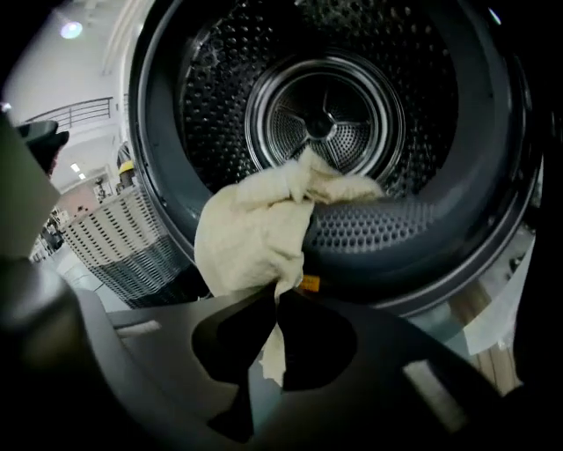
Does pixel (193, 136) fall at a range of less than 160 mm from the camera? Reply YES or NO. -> NO.
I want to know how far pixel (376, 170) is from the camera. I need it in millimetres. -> Around 380 mm.
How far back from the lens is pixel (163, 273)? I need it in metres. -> Around 0.270 m.
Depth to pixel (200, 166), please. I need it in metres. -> Around 0.306 m.
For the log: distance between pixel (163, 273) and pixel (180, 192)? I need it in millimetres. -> Around 251 mm.
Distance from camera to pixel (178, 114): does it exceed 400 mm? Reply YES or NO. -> NO.
